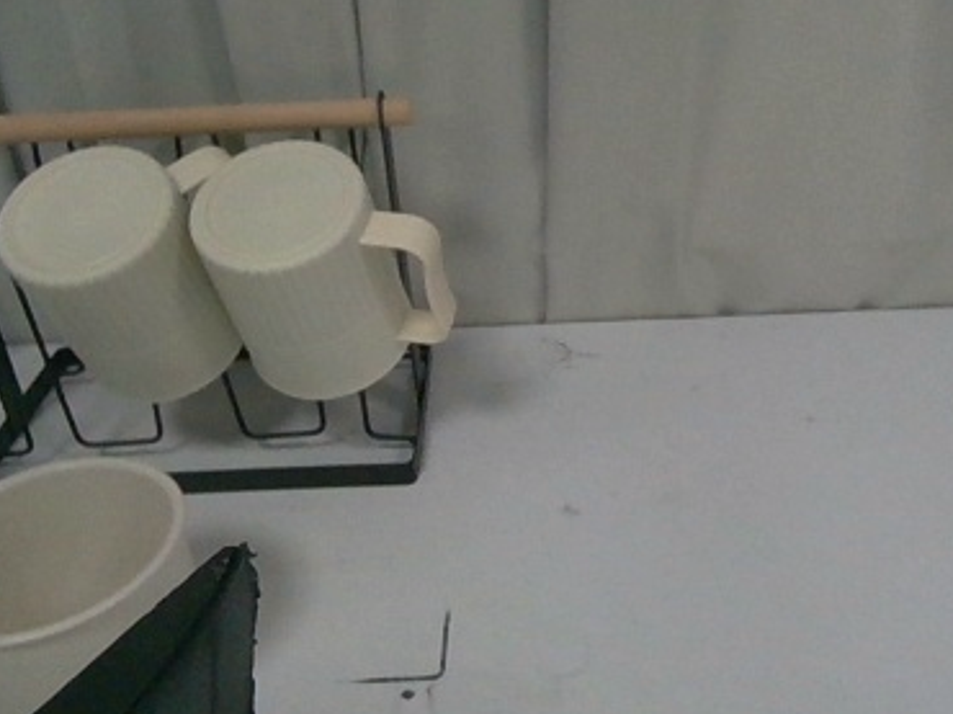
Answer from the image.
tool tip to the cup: 14.8 inches
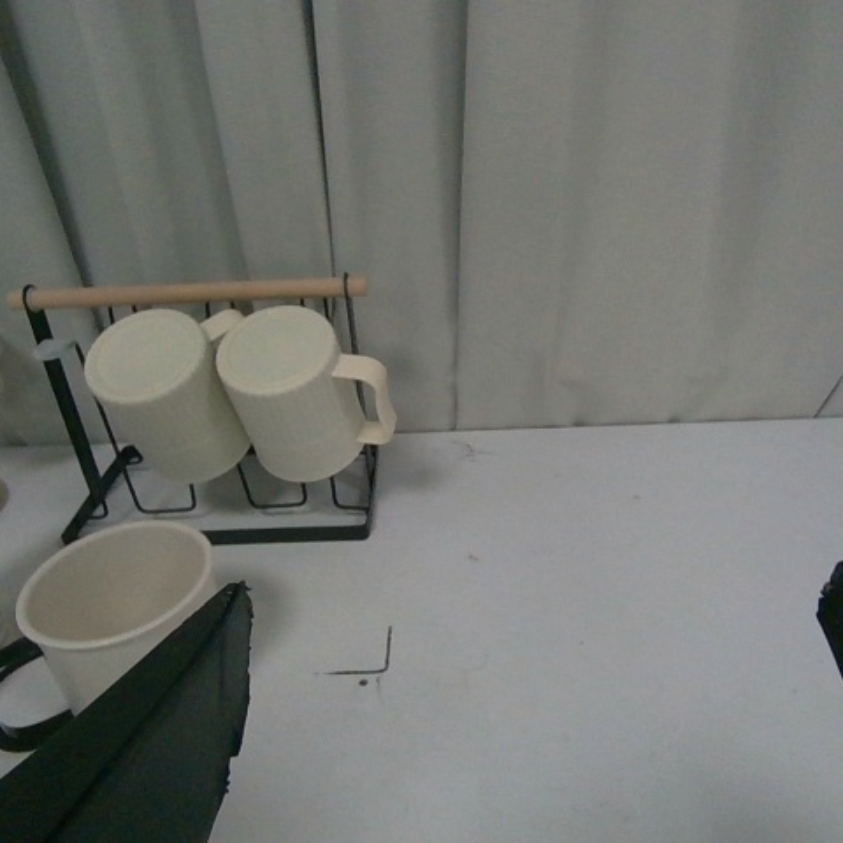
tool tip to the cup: 14.8 inches
